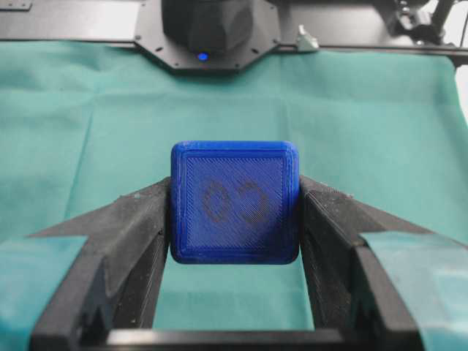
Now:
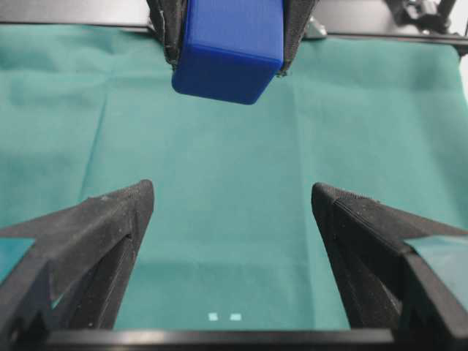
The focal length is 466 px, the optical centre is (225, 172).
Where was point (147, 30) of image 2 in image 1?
[134, 45]
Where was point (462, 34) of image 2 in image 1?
[457, 45]
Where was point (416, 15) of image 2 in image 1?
[410, 26]
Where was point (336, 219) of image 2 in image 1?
on the gripper
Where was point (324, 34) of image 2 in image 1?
[316, 46]
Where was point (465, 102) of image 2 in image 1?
[462, 114]
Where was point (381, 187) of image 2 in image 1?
[377, 206]
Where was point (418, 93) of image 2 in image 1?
[414, 106]
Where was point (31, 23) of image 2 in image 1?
[15, 40]
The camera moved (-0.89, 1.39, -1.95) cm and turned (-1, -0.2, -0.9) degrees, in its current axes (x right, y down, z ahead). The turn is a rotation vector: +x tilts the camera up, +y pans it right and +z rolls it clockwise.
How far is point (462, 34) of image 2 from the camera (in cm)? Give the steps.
In image 1: (457, 45)
Lens distortion: small
With the camera's turn undone = (457, 45) rotated by (1, 0.2, 0.9) degrees = (462, 40)
Shift in y = 40 - 34 = 6 px, too small to triangulate
Depth by eye ≈ 68.0 cm
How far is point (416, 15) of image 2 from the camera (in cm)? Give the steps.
In image 1: (410, 26)
Lens distortion: small
With the camera's turn undone = (410, 26) rotated by (1, 0.2, 0.9) degrees = (415, 20)
Shift in y = 20 - 15 = 5 px, too small to triangulate
Depth by eye ≈ 70.6 cm
